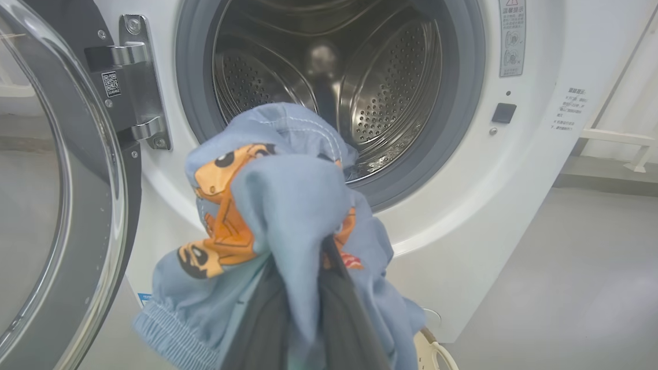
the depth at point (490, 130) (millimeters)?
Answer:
~360 mm
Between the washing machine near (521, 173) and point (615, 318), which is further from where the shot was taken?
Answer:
Point (615, 318)
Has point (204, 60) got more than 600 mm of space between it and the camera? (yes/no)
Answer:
No
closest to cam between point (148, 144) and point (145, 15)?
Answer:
Point (145, 15)
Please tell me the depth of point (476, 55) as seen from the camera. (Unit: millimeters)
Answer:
~321 mm
